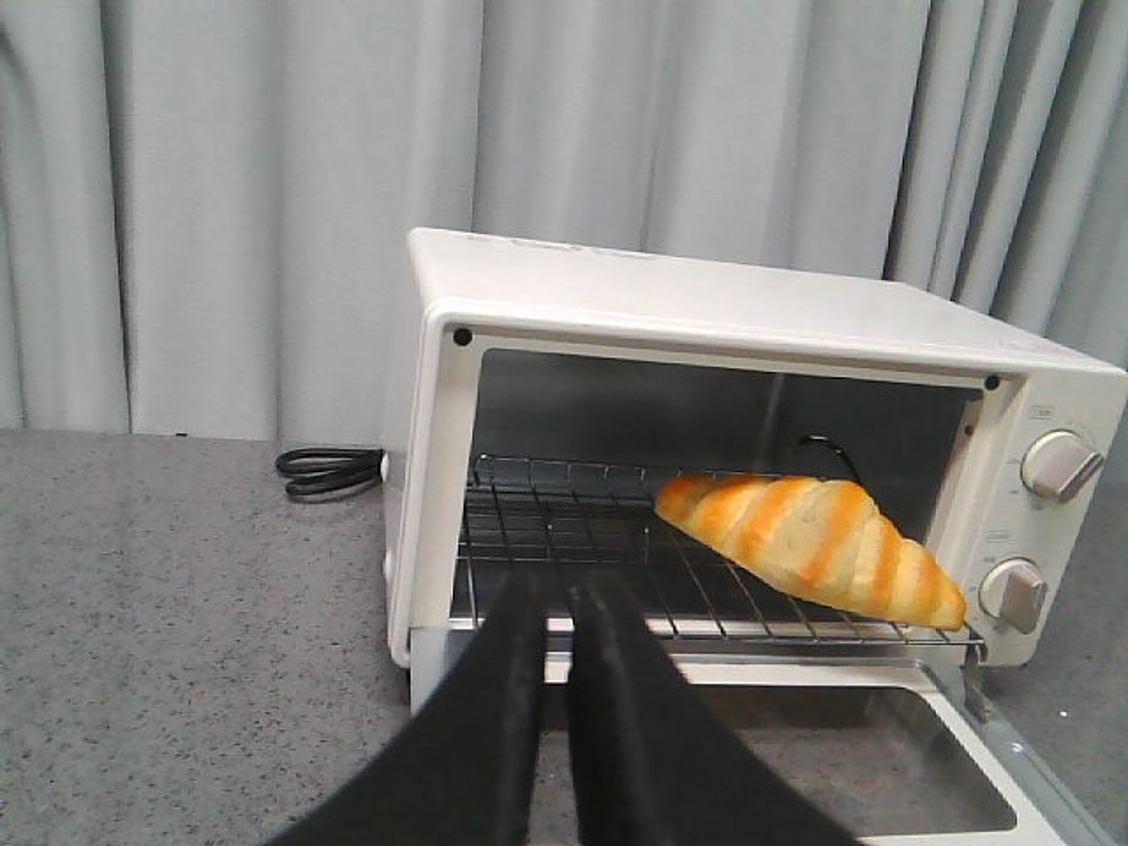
Operator: Suppose the robot picks up the oven at pixel [577, 378], then the bread at pixel [816, 538]. Which way does its hand move between the picks, left or right?
Robot: right
Operator: Putting the oven at pixel [577, 378] into the spot the bread at pixel [816, 538] currently occupies means moving it which way in the image, left or right?
Robot: right
